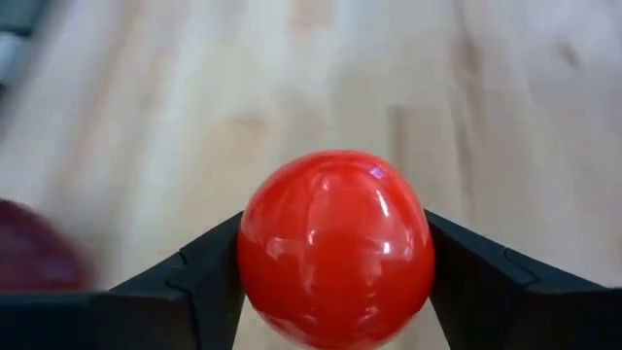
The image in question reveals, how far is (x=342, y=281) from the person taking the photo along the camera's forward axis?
71mm

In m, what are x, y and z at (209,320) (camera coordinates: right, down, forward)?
(-0.022, 0.032, 0.070)

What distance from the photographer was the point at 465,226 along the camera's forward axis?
18.6 centimetres

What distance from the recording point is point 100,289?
0.196 metres

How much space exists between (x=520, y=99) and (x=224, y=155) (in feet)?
0.683

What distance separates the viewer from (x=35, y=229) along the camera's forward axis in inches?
6.70

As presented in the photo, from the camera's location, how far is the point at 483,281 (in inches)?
2.69

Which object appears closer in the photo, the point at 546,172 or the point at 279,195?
the point at 279,195

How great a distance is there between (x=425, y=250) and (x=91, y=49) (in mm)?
336

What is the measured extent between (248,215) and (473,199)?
0.519 feet

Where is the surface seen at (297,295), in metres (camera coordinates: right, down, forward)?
(-0.003, 0.028, 0.073)

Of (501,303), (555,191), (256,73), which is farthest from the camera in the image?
(256,73)

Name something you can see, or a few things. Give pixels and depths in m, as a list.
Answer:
- red apple (335, 247): 0.072 m

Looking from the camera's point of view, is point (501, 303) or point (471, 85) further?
point (471, 85)

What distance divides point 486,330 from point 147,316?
6.7 centimetres

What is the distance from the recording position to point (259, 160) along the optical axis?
220 millimetres

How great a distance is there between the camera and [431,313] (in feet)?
0.556

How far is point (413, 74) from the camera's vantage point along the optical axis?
23.4 cm
